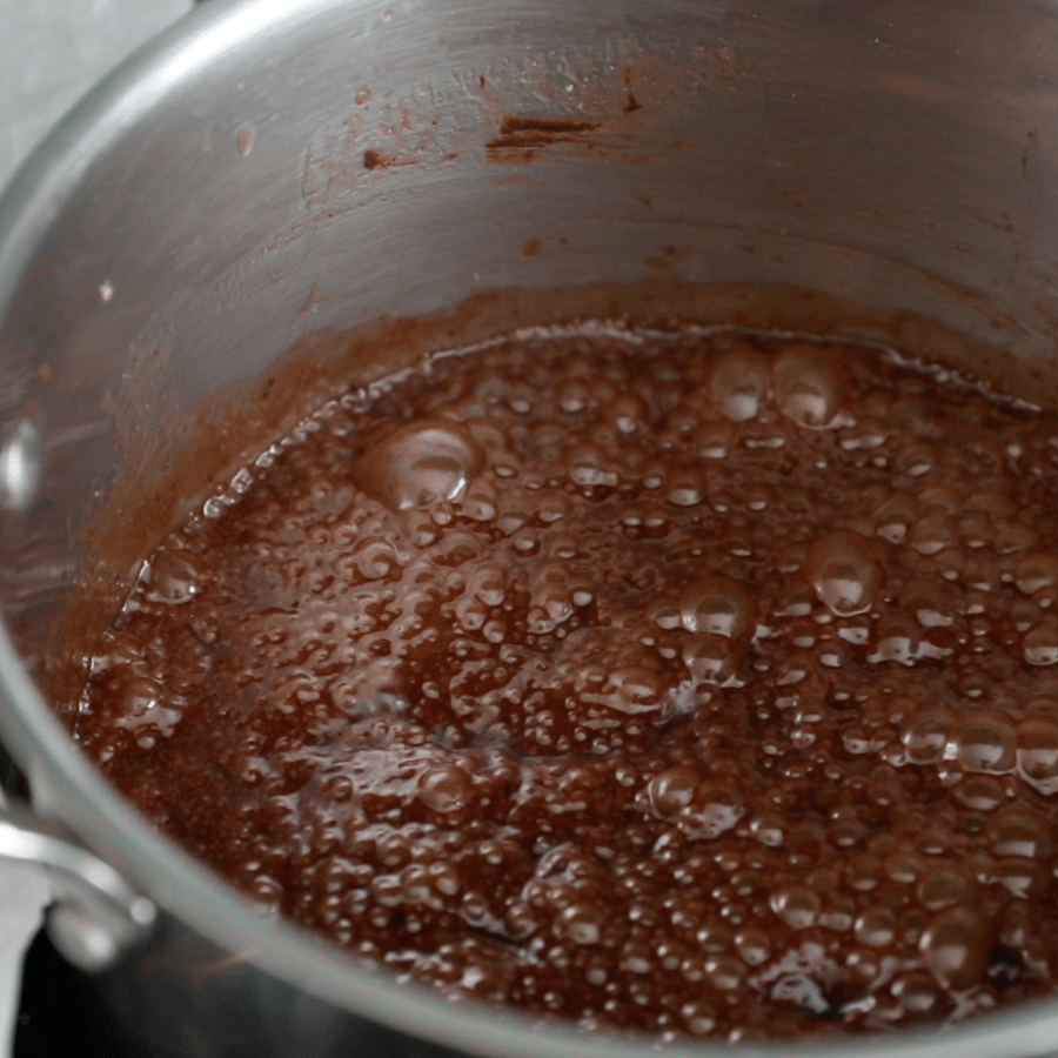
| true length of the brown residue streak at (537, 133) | 2 centimetres |
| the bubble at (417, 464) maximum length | 2 centimetres |
